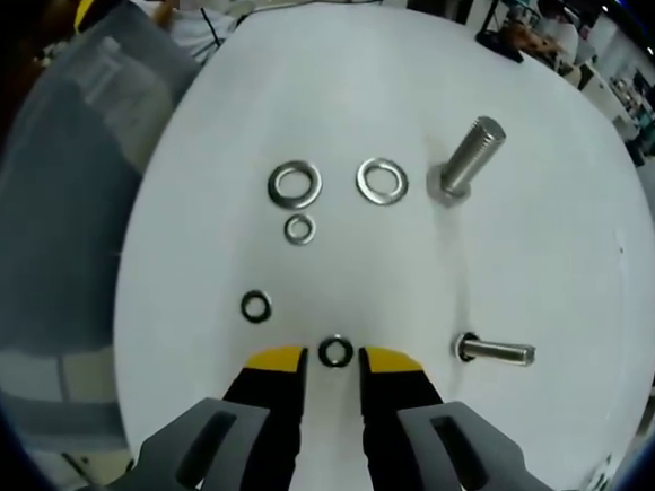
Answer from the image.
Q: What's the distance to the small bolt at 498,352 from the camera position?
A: Maybe 8.2 cm.
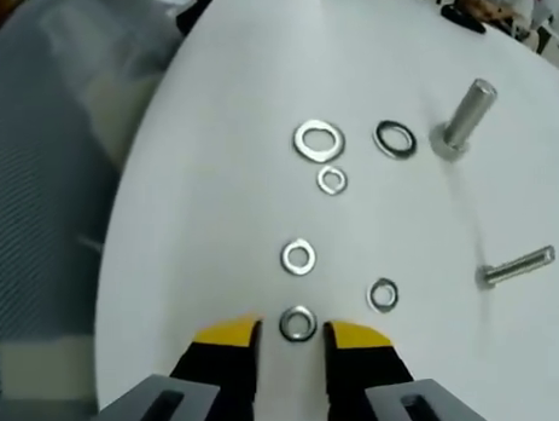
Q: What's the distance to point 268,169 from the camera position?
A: Maybe 15.8 cm.
